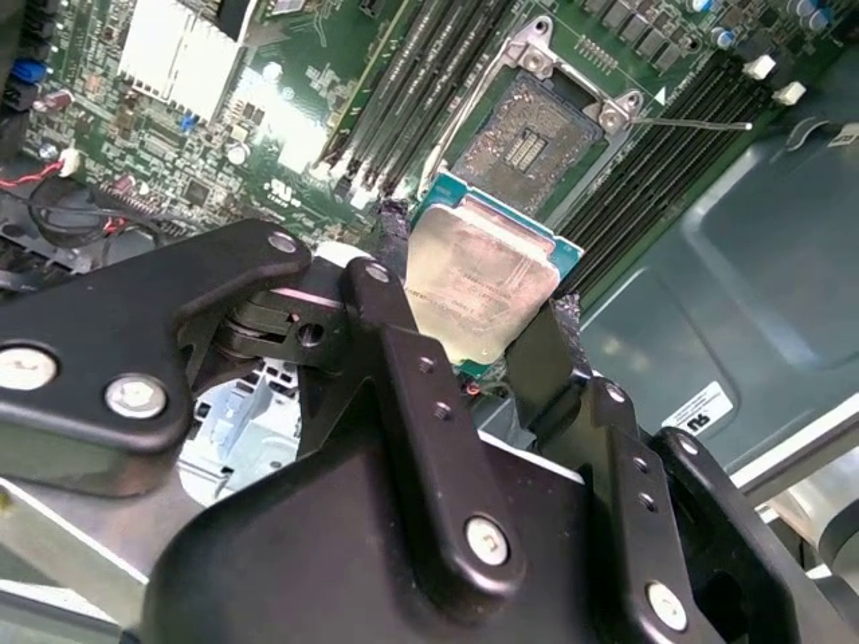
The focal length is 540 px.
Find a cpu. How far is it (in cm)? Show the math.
Pixel: (486, 262)
Edge pixels: (408, 240), (535, 316)
Span in pixels = sqrt((535 - 408)^2 + (316 - 240)^2) = 148 px
Real span: about 4.2 cm
Depth = focal length * real span / span in pixels = 540 * 4.2 / 148 = 15.3 cm
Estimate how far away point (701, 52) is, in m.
0.238
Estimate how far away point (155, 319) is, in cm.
7.2
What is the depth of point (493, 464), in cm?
8.4
